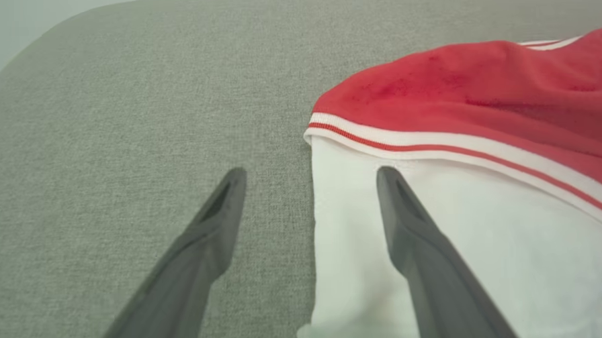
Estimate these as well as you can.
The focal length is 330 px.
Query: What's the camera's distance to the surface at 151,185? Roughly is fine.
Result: About 18 cm.
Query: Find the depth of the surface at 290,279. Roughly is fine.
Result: About 14 cm.
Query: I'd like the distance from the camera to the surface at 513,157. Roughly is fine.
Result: About 15 cm.
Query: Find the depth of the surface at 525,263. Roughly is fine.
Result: About 12 cm.
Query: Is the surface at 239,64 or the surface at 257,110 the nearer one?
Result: The surface at 257,110.
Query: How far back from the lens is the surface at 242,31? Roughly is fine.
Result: About 28 cm.
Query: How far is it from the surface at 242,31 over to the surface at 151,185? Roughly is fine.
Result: About 17 cm.
